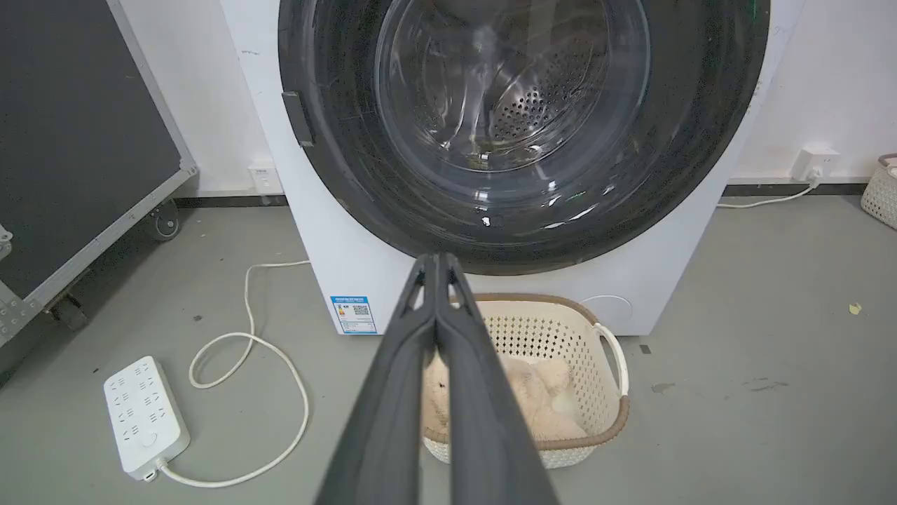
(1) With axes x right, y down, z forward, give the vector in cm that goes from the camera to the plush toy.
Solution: [14.8, 20.8, 52.7]
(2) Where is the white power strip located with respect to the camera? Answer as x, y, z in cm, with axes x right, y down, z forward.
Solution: [-53.5, 30.3, 58.9]
